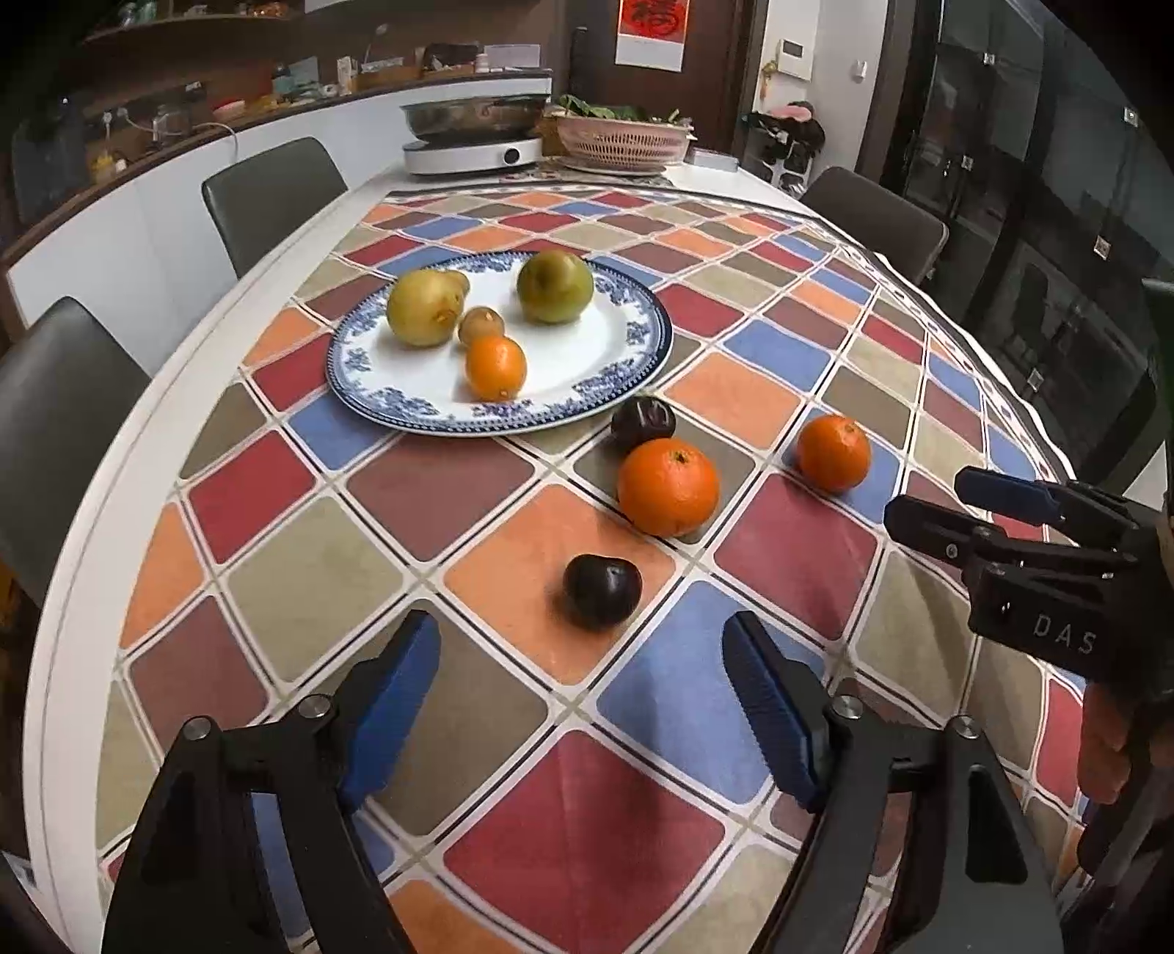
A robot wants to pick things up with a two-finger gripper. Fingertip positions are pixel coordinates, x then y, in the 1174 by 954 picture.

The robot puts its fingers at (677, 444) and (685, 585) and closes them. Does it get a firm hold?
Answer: Yes

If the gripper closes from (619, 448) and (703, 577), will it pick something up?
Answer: Yes

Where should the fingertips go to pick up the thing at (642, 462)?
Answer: [[591, 481], [734, 529]]

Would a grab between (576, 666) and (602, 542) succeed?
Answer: Yes

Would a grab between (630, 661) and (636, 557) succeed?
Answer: Yes

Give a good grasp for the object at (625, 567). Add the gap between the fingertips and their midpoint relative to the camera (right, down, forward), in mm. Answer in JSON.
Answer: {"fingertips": [[588, 658], [608, 552]], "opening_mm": 43, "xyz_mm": [6, 37, 160]}

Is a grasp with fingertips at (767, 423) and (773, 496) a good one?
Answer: No

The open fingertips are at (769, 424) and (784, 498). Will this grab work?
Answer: No

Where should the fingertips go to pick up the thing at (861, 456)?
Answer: [[795, 420], [858, 521]]

